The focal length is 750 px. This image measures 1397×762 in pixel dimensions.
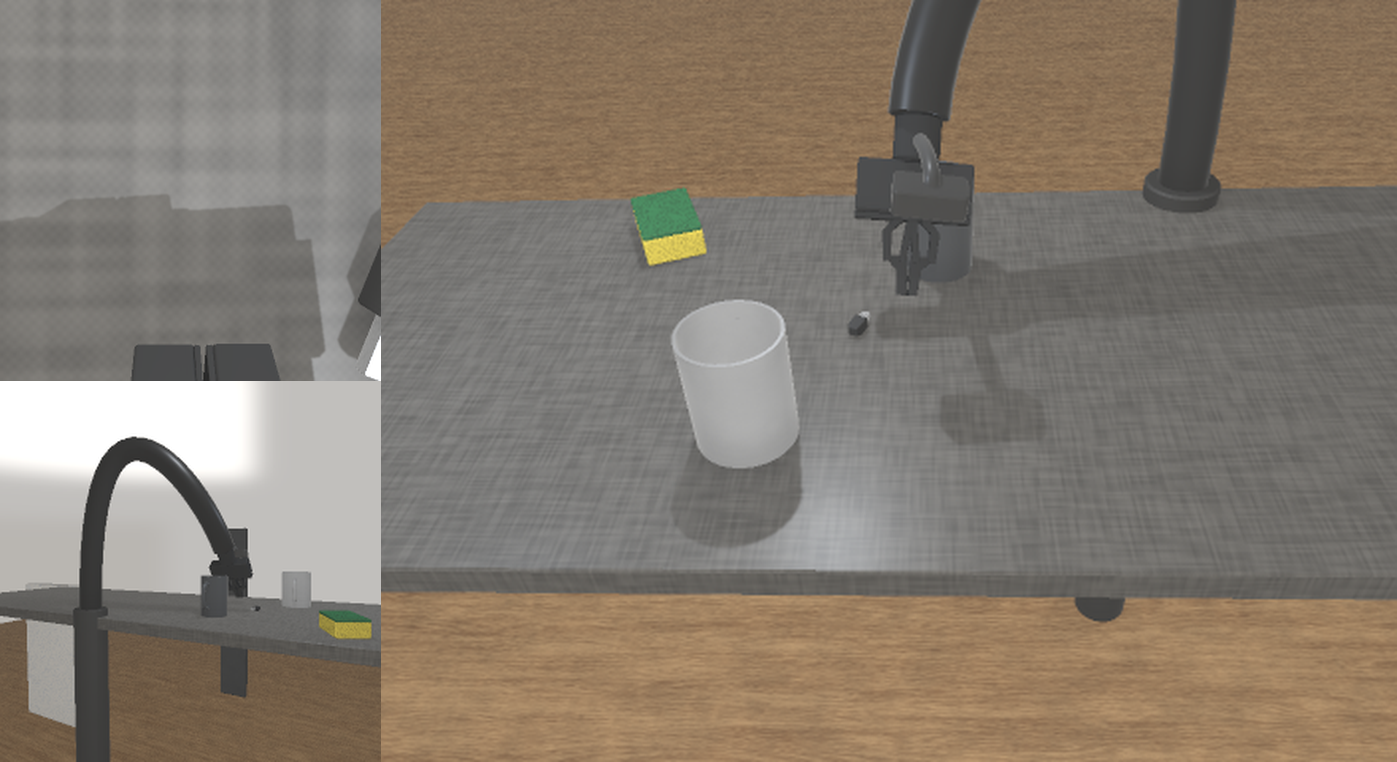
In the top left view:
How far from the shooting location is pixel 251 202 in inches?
6.12

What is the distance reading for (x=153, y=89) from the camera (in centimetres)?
15.0

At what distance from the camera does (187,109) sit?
0.496 feet

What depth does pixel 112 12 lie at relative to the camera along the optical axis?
0.481 ft

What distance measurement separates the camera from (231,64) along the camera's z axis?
15.2 cm

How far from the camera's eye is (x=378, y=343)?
0.15m
